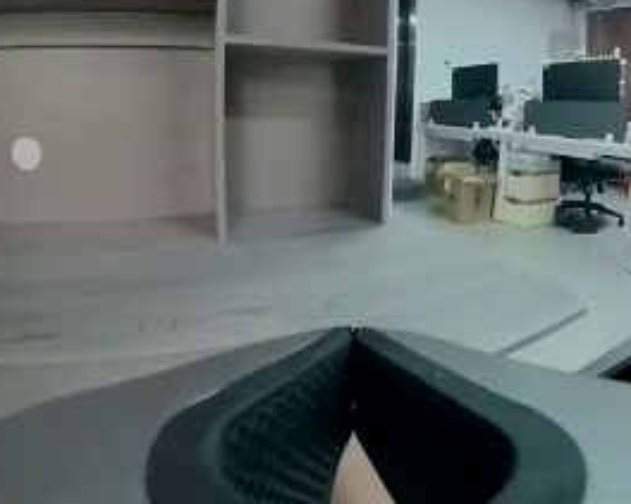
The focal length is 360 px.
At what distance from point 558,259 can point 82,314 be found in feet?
8.29

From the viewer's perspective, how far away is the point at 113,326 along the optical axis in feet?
1.01

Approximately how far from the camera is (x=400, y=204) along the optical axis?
3306 millimetres

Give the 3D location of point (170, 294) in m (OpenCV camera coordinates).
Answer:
(-0.145, 0.047, 0.365)

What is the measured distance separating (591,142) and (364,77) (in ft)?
7.00

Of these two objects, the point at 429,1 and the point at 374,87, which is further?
the point at 429,1

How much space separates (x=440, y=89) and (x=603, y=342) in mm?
2983

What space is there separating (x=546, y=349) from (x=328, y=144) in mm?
1334

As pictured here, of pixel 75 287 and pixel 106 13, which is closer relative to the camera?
pixel 75 287

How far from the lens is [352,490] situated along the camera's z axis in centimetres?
32.3

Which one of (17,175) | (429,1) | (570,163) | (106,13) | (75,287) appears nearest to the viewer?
(75,287)

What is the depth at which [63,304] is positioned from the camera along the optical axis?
12.97 inches

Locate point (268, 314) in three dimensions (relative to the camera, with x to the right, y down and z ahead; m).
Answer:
(-0.043, 0.058, 0.341)

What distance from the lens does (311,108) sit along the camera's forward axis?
0.60 metres

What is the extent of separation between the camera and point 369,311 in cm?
34.3

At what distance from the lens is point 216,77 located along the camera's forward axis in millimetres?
419

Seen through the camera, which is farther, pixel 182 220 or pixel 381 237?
pixel 182 220

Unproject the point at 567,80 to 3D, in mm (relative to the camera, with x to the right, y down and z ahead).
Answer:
(1742, -1099, 1933)

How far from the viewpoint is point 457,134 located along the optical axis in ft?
10.04

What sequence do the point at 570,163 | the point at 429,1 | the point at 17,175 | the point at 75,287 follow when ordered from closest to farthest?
the point at 75,287, the point at 17,175, the point at 570,163, the point at 429,1

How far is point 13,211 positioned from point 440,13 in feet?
13.01

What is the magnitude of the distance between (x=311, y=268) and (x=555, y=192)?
9.950 ft

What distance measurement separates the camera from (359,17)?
53.3 centimetres
